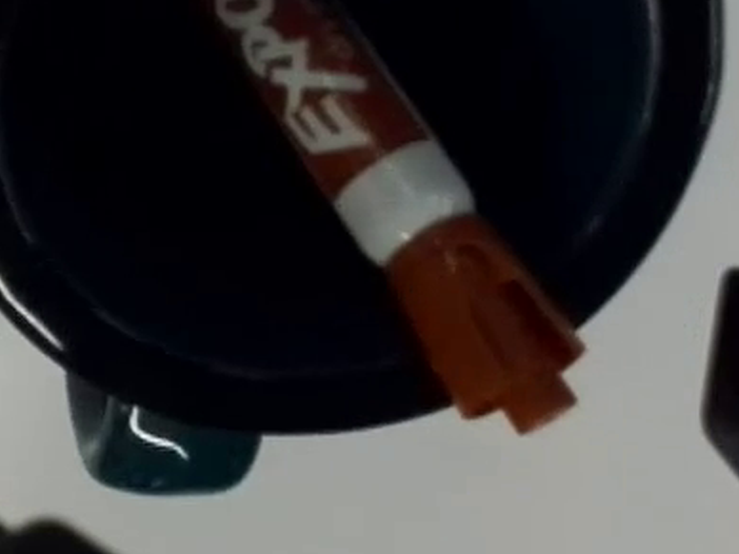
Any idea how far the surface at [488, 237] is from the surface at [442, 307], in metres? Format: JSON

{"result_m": 0.011}

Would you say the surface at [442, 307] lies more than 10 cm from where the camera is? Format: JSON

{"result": true}

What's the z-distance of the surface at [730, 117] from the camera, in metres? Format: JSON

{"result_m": 0.307}

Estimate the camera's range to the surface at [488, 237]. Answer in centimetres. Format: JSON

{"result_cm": 19.2}

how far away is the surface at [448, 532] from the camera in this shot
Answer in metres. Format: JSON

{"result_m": 0.343}

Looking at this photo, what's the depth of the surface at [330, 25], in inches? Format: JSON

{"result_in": 7.8}

